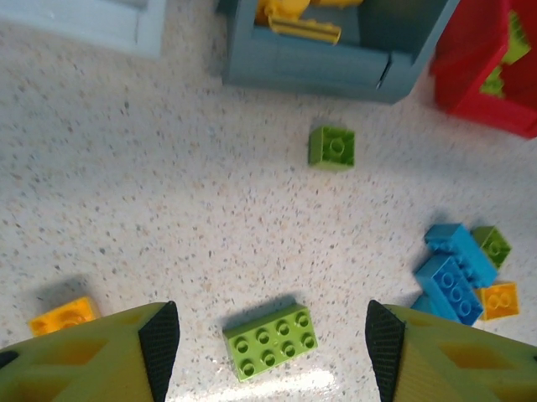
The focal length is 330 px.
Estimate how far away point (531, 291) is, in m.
0.36
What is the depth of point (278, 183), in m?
0.27
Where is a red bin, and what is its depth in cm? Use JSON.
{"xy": [470, 80], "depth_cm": 29.4}
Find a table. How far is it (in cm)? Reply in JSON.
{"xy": [210, 218], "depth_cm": 24.7}
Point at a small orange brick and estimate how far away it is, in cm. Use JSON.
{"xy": [497, 301], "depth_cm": 31.0}
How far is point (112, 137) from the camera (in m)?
0.23
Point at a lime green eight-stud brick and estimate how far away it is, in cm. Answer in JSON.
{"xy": [270, 342], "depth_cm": 23.2}
